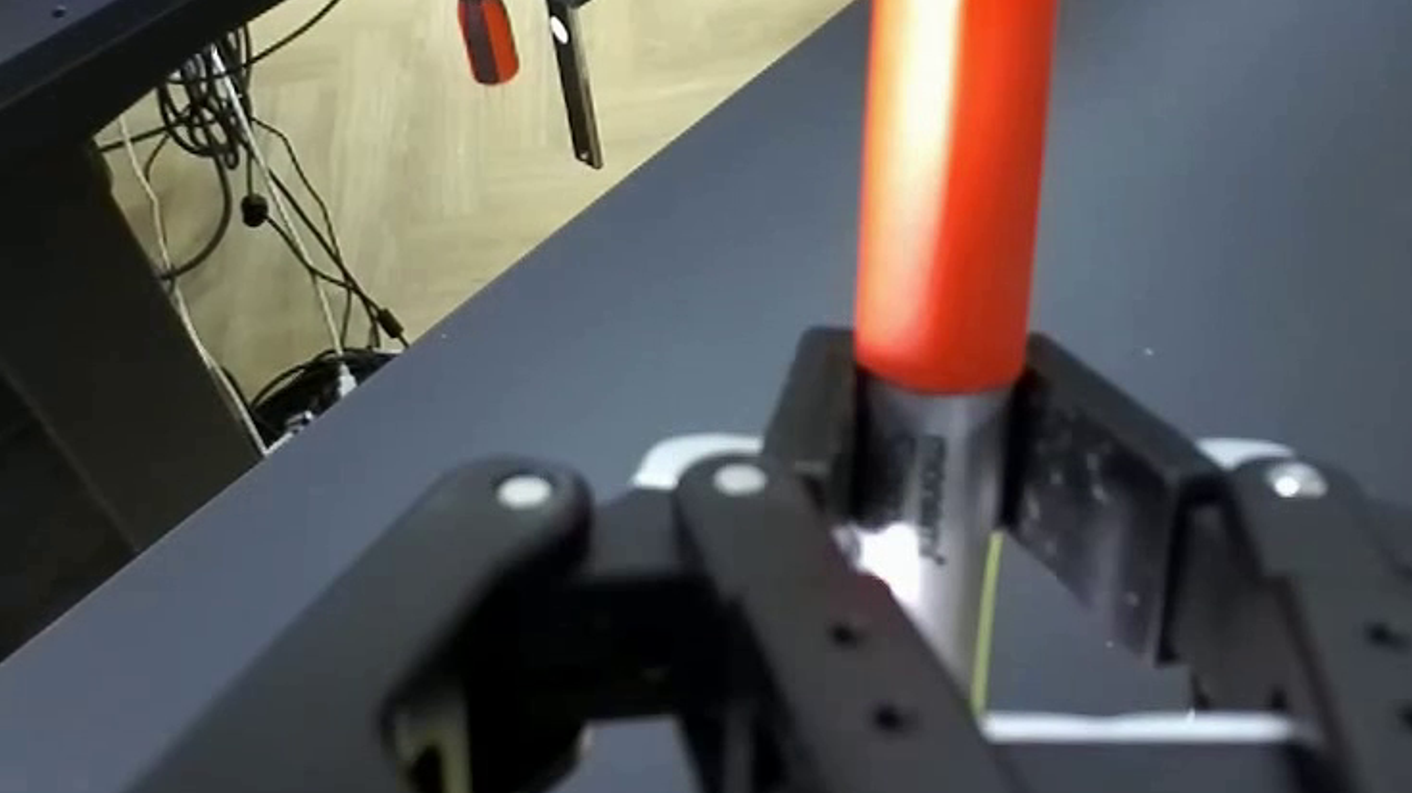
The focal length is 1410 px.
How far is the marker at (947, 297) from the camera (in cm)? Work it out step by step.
True span: about 1.8 cm
Opposite edges: (856, 290), (1029, 305)
Span in pixels = sqrt((1029 - 856)^2 + (305 - 290)^2) = 174 px
Distance = focal length * true span / span in pixels = 1410 * 1.8 / 174 = 14.6 cm
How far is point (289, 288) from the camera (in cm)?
152.5
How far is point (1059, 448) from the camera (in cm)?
13.7
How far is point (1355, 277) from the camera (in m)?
0.465
